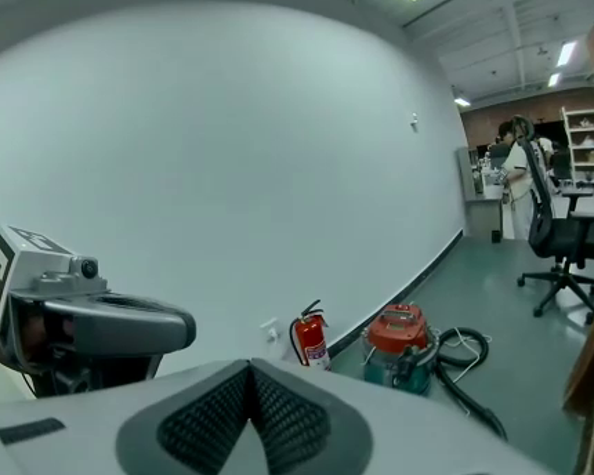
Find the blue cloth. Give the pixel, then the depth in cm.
I can't spot any blue cloth.
